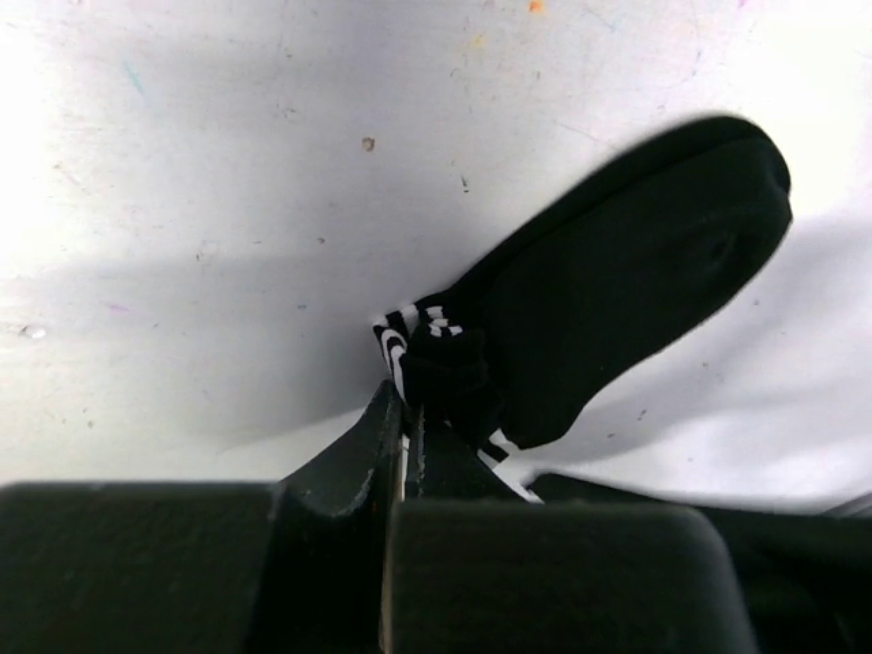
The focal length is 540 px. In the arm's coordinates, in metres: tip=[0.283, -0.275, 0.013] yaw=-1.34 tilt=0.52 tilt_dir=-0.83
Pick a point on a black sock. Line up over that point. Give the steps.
Black sock: at (613, 300)
Spot straight below the gripper: (404, 381)
Gap right in the image ≈ 0.064 m
Gap up in the image ≈ 0.017 m
Image right, in the arm's axes = (cos(yaw), sin(yaw)) = (cos(-1.34), sin(-1.34)) = (0.229, -0.973)
Image up, in the arm's axes = (-sin(yaw), cos(yaw)) = (0.973, 0.229)
Move = gap right · image right + gap up · image up = 0.064 · (0.229, -0.973) + 0.017 · (0.973, 0.229) = (0.031, -0.058) m
Goal = tip + move = (0.283, -0.275) + (0.031, -0.058) = (0.314, -0.333) m
Distance to move = √(0.031² + (-0.058)²) = 0.066 m
Lined up to begin with (within 0.02 m)? 0.066 ≥ 0.02, so no
